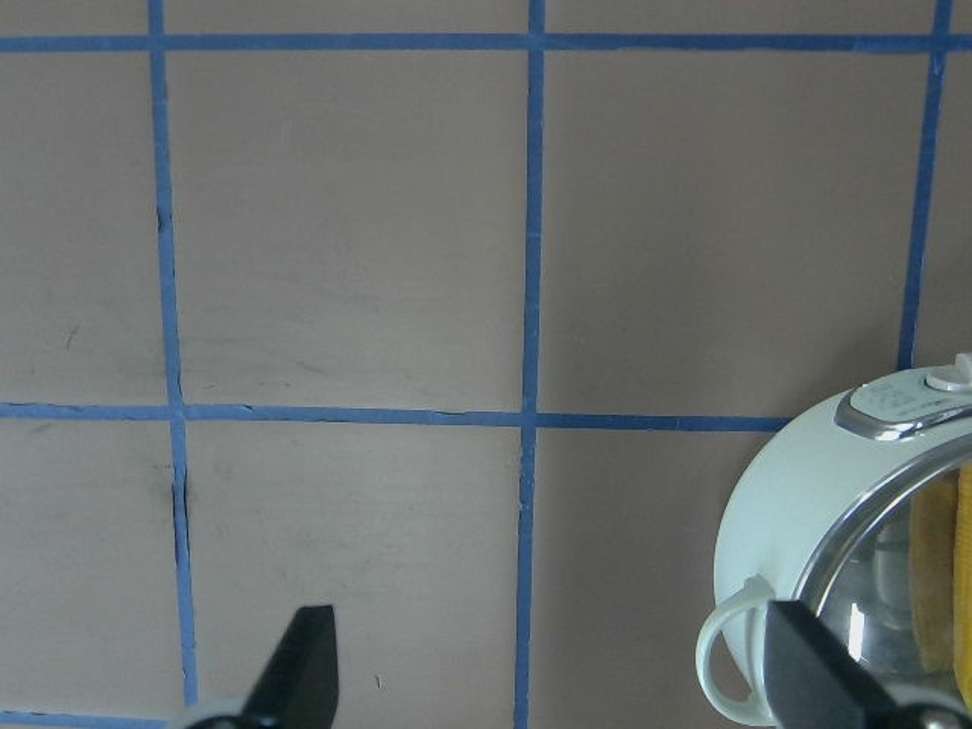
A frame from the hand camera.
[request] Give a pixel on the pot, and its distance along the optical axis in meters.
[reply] 788,488, 0.373 m
